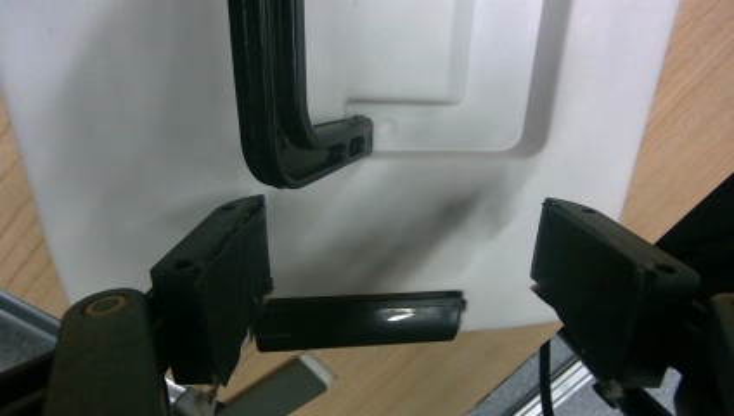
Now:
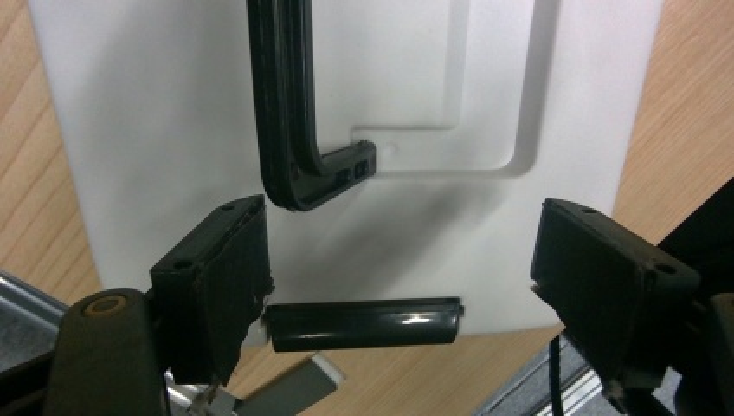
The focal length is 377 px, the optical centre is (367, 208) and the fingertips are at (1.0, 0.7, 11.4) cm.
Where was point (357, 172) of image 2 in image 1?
[353, 149]
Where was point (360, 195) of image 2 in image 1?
[356, 176]
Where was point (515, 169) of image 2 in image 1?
[523, 149]
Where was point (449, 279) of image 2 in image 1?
[450, 272]
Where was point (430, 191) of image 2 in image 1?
[431, 174]
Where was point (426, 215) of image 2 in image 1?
[428, 202]
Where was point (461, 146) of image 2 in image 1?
[465, 125]
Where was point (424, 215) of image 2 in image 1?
[426, 202]
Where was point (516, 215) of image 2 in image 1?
[522, 201]
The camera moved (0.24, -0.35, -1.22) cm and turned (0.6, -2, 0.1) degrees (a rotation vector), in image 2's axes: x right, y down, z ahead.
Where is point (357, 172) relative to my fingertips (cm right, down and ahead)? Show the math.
In image 1: (353, 149)
Lens distortion: small
Without the rotation = (353, 149) rotated by (-0.6, 2, -0.1) degrees = (366, 153)
Shift in y = 153 - 172 = -19 px
Pixels from centre = 153 - 208 = -55 px
Depth = (focal length * move down - pixels from centre * move ahead) / shift = (377 * (-0.35) - (-55) * (-1.22)) / (-19) = (-131.95 - 67.1) / (-19) = -199.05 / (-19) = 10.5 cm
Right of the camera = (x - centre x) * depth / focal length = (357 - 367) * 10.5 / 377 = -0.3 cm
Down from the camera = (y - centre y) * depth / focal length = (172 - 208) * 10.5 / 377 = -1.0 cm
From the fingertips = (right, down, depth) - fingertips = (-0.3, -1.0, 10.5) - (1.0, 0.7, 11.4) = (-1.3, -1.7, -0.9) cm
Would the fingertips close on that exact spot? no
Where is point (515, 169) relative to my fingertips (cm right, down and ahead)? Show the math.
In image 1: (523, 149)
Lens distortion: small
Without the rotation = (523, 149) rotated by (-0.6, 2, -0.1) degrees = (538, 152)
Shift in x = 538 - 515 = 23 px
Pixels from centre = 538 - 367 = 171 px
Depth = (focal length * move right - pixels from centre * move ahead) / shift = (377 * 0.24 - 171 * (-1.22)) / 23 = (90.48 - (-208.62)) / 23 = 299.1 / 23 = 13.0 cm
Right of the camera = (x - centre x) * depth / focal length = (515 - 367) * 13.0 / 377 = 5.1 cm
Down from the camera = (y - centre y) * depth / focal length = (169 - 208) * 13.0 / 377 = -1.3 cm
From the fingertips = (right, down, depth) - fingertips = (5.1, -1.3, 13.0) - (1.0, 0.7, 11.4) = (4.1, -2.0, 1.6) cm
Would the fingertips close on that exact spot? no
